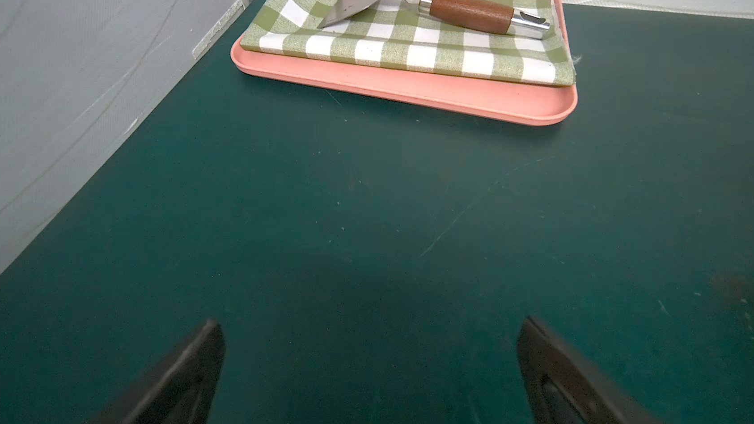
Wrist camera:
> Are the jaws nearer the pink tray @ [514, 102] or the trowel?
the pink tray
